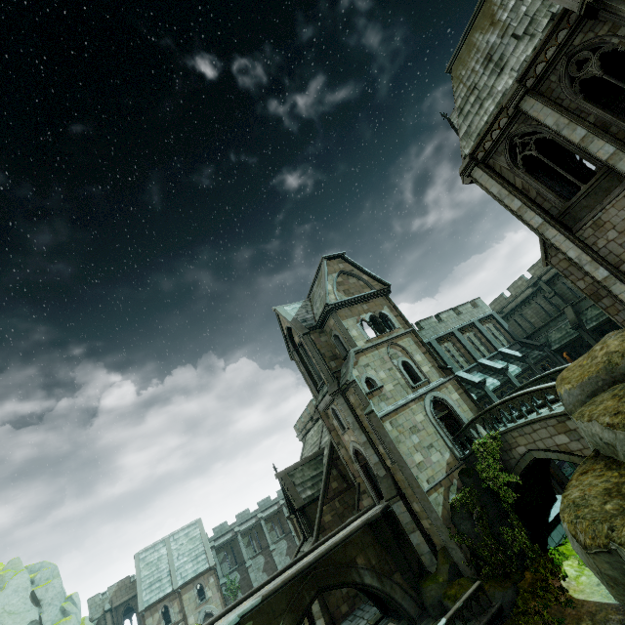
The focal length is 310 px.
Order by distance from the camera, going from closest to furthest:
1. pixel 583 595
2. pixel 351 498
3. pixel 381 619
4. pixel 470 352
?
1. pixel 583 595
2. pixel 381 619
3. pixel 351 498
4. pixel 470 352

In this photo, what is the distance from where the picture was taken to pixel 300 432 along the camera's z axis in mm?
41750

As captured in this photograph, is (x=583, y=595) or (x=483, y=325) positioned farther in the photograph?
(x=483, y=325)

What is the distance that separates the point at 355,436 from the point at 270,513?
3655cm

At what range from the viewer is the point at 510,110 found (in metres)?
14.7

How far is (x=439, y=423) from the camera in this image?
20.2m

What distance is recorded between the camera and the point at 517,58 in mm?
14328

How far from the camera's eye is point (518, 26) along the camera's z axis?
47.3 ft

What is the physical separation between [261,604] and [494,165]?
24.6 meters

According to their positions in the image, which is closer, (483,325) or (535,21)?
(535,21)

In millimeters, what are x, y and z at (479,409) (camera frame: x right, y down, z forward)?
(11539, 6734, 21656)

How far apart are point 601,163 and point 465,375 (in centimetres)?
1722

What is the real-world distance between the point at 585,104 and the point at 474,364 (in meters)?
19.9

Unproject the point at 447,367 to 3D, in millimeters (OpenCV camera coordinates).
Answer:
(9961, 4064, 23016)

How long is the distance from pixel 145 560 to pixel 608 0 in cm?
6136

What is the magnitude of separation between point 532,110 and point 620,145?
12.3 ft

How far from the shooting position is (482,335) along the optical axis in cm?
3025

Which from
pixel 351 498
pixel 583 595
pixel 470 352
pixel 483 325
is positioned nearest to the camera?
pixel 583 595

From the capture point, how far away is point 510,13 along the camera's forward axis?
15.0 meters

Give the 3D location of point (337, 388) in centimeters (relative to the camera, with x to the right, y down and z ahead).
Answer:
(175, 531, 2191)

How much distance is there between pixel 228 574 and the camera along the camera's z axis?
43.0 metres

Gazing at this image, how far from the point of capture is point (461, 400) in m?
21.8
